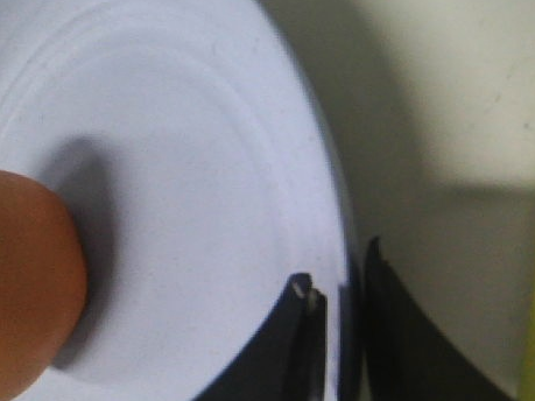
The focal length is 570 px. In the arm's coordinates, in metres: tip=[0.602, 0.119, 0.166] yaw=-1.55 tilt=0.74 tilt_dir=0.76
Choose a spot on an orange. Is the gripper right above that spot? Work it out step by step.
Orange: at (22, 254)
Going straight down, the gripper lands at: (345, 314)
Error right in the image ~ -0.100 m
Error up in the image ~ 0.014 m
Image right, in the arm's axes = (cos(yaw), sin(yaw)) = (cos(-1.55), sin(-1.55)) = (0.021, -1.000)
Image up, in the arm's axes = (-sin(yaw), cos(yaw)) = (1.000, 0.021)
Move = error right * image right + error up * image up = -0.100 * (0.021, -1.000) + 0.014 * (1.000, 0.021) = (0.012, 0.100) m
Target = tip + move = (0.602, 0.119) + (0.012, 0.100) = (0.614, 0.219) m
Distance to move = sqrt(0.012**2 + 0.100**2) = 0.101 m
Lined up (within 0.02 m)? 0.101 >= 0.02, so no
